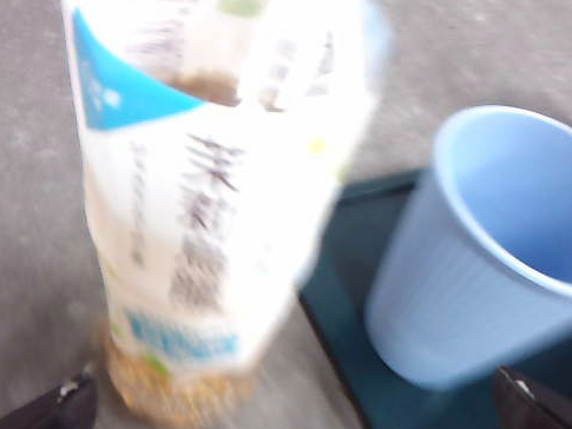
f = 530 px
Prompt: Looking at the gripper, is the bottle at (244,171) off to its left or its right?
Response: left

